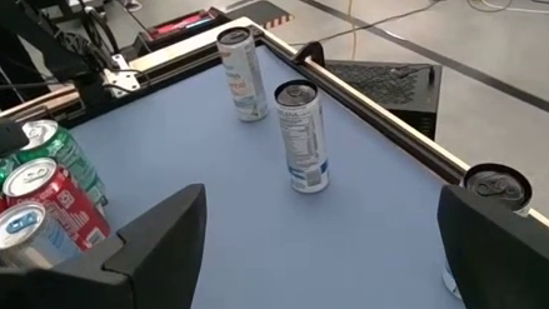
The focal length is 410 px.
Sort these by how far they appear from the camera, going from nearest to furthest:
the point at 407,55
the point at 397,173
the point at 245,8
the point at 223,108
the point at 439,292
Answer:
the point at 439,292
the point at 397,173
the point at 223,108
the point at 407,55
the point at 245,8

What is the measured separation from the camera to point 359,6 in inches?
113.97

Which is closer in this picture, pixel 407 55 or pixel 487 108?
pixel 487 108

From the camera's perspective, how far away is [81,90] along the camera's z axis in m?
0.800

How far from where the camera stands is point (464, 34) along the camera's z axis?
7.762 ft

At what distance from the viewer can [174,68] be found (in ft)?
2.967

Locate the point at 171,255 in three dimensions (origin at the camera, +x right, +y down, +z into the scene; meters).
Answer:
(-0.020, 0.019, 0.079)

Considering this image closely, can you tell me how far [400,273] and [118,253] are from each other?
1.472 ft

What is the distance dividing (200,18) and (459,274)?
2363mm

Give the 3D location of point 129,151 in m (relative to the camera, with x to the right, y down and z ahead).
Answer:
(-0.252, -0.005, 0.716)

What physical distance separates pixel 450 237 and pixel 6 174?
1.658ft

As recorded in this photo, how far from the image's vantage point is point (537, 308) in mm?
69

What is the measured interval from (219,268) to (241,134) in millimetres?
254

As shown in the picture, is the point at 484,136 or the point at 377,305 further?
the point at 484,136

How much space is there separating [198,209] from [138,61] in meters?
0.928

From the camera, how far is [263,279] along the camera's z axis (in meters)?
0.494

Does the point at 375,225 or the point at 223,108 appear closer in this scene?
the point at 375,225

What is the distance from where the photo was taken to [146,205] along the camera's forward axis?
2.021 ft

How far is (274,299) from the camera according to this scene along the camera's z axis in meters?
0.473

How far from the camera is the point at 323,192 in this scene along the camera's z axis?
0.575 m

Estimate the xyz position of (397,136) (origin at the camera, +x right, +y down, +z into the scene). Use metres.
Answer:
(0.188, -0.027, 0.614)

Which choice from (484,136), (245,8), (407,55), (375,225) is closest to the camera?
(375,225)

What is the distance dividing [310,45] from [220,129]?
0.260 metres
